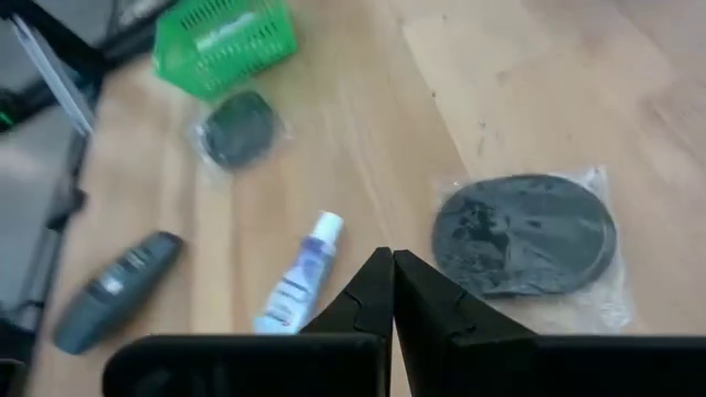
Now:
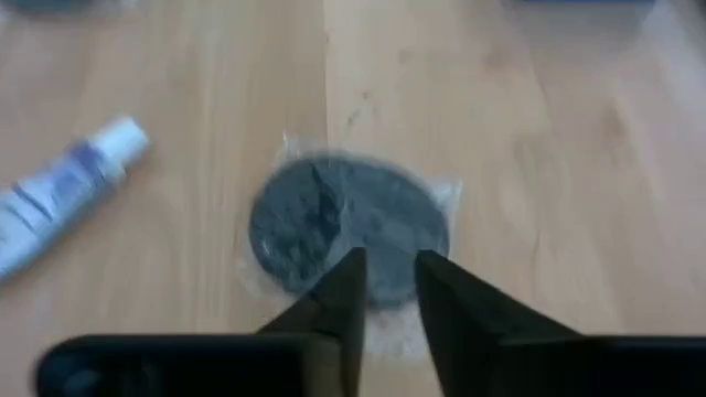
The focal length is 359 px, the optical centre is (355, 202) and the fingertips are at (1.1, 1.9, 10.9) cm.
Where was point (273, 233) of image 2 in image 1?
[454, 257]
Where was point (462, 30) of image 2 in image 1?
[547, 29]
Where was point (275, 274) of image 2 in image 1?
[470, 287]
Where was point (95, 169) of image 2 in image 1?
[321, 252]
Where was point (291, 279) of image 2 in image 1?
[485, 287]
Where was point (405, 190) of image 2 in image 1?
[551, 188]
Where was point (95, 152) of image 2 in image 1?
[318, 242]
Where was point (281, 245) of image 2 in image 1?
[466, 264]
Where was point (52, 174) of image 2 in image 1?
[300, 264]
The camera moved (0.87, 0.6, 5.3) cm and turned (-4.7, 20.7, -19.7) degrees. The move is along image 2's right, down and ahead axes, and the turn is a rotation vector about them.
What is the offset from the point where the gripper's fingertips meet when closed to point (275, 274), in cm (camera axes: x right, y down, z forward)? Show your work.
Same point in image 1: (470, 287)
Lens distortion: small
Corrected for the turn = (470, 287) rotated by (4.7, -20.7, 19.7) degrees = (310, 265)
Disparity in x = 310 - 275 = 35 px
Pixels from centre = 310 - 355 = -45 px
Depth = (focal length * move right - pixels from centre * move ahead) / disparity = (359 * 0.87 - (-45) * 5.3) / 35 = (312.33 - (-238.5)) / 35 = 550.83 / 35 = 15.7 cm
Right of the camera = (x - centre x) * depth / focal length = (275 - 355) * 15.7 / 359 = -3.5 cm
Down from the camera = (y - centre y) * depth / focal length = (274 - 202) * 15.7 / 359 = 3.1 cm
Offset = (right, down, depth) - fingertips = (-3.5, 3.1, 15.7) - (1.1, 1.9, 10.9) = (-4.6, 1.2, 4.8) cm
Between the fingers? no
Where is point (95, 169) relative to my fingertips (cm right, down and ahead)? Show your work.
Same point in image 1: (321, 252)
Lens distortion: small
Corrected for the turn = (321, 252) rotated by (4.7, -20.7, 19.7) degrees = (170, 187)
Disparity in x = 170 - 95 = 75 px
Pixels from centre = 170 - 355 = -185 px
Depth = (focal length * move right - pixels from centre * move ahead) / disparity = (359 * 0.87 - (-185) * 5.3) / 75 = (312.33 - (-980.5)) / 75 = 1292.83 / 75 = 17.2 cm
Right of the camera = (x - centre x) * depth / focal length = (95 - 355) * 17.2 / 359 = -12.5 cm
Down from the camera = (y - centre y) * depth / focal length = (169 - 202) * 17.2 / 359 = -1.6 cm
Offset = (right, down, depth) - fingertips = (-12.5, -1.6, 17.2) - (1.1, 1.9, 10.9) = (-13.6, -3.5, 6.3) cm
Between the fingers? no
